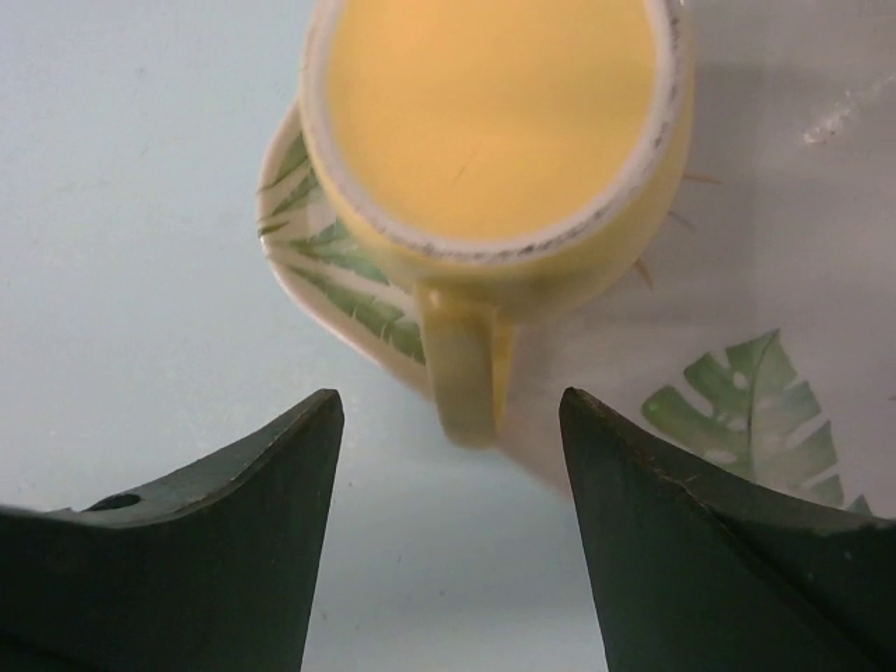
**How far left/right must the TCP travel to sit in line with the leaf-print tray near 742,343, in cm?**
right 9.3 cm

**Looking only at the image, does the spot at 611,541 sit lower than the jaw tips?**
yes

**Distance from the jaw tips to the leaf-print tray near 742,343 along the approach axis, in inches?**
1.0 in

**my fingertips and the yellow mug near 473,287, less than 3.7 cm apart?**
no

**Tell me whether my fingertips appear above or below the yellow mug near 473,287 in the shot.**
below

